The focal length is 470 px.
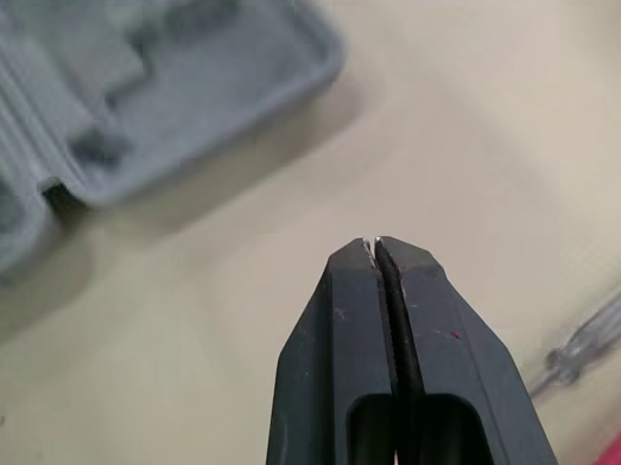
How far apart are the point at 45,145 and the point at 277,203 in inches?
3.42

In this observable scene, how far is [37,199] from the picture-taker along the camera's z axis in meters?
0.163

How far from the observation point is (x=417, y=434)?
0.200 ft

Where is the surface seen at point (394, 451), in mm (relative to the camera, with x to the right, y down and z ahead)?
(11, 29, 61)

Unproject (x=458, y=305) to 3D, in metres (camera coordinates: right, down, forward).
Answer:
(0.023, 0.011, 0.071)

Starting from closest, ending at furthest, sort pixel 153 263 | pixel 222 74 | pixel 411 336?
pixel 411 336, pixel 153 263, pixel 222 74

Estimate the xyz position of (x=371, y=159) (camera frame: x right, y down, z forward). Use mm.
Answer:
(24, -29, 185)

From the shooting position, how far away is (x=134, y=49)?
0.650ft

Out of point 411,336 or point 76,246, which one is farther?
point 76,246

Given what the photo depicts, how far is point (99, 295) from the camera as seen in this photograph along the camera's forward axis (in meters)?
0.168

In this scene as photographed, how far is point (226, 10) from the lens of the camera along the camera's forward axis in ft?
0.661

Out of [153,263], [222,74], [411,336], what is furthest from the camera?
[222,74]

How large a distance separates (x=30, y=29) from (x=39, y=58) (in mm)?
19

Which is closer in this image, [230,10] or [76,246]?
[76,246]

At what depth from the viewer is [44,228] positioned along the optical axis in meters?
0.160

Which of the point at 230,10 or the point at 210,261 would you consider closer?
the point at 210,261

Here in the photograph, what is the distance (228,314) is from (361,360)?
11.2cm

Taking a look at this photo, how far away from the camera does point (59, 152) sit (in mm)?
173

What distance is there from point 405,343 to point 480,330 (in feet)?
0.039

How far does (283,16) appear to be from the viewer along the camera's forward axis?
7.82 inches

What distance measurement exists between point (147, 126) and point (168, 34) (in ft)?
0.148

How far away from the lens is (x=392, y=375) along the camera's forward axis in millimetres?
60

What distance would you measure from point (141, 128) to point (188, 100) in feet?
0.072
